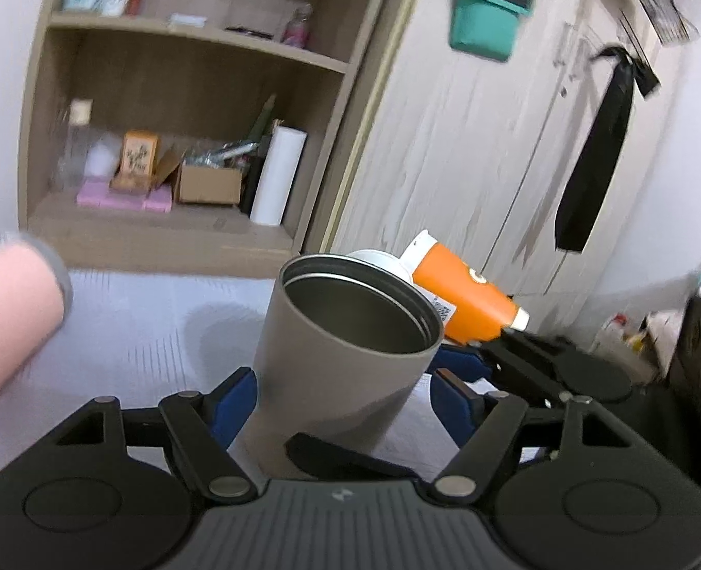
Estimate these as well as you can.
How far is the surface at column 348, row 157 from me, looking through this camera in centimeters? 56.9 centimetres
Need to know if the surface at column 464, row 233 is further from the camera than the surface at column 36, row 318. Answer yes or no. yes
Estimate depth: the surface at column 643, row 393. Use centimeters. 13.8 centimetres
What distance separates the surface at column 176, row 155 from the camera in centimeters? 67.1 centimetres
What is the distance between the surface at column 168, row 219 and the surface at column 36, row 318, measured point to point in centimeters? 45.8 centimetres
How far does the camera sit from the surface at column 168, row 219 in centimeters? 58.4 centimetres
